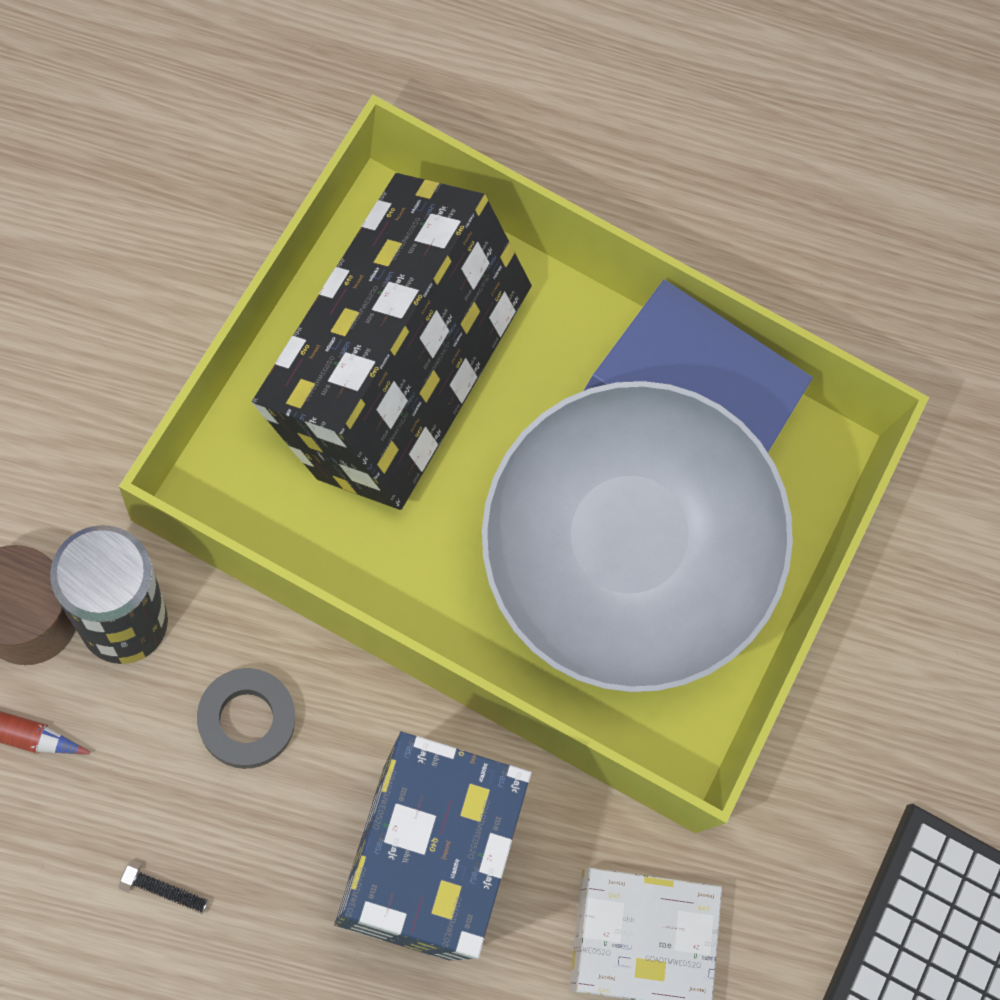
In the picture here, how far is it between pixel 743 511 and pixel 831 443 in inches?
5.86

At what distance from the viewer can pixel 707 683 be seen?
1030 mm

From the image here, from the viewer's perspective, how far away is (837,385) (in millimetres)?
1059

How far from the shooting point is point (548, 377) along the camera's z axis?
3.522ft

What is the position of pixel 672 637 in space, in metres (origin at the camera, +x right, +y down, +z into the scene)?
(0.102, 0.082, 0.968)

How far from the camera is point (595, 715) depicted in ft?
3.330

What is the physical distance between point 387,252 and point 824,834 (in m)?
0.449

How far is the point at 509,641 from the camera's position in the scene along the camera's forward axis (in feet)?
3.350

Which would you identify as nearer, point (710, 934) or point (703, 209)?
point (710, 934)

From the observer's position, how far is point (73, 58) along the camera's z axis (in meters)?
1.098

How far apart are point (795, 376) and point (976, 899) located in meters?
0.340

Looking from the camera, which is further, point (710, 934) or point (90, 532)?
point (710, 934)

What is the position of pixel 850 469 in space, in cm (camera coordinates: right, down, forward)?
(23.3, -2.0, 108.2)

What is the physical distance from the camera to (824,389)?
1.072 meters

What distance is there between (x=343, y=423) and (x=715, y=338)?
250 millimetres

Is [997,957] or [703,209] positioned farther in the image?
[703,209]

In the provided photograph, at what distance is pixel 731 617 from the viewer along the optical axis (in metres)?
0.957
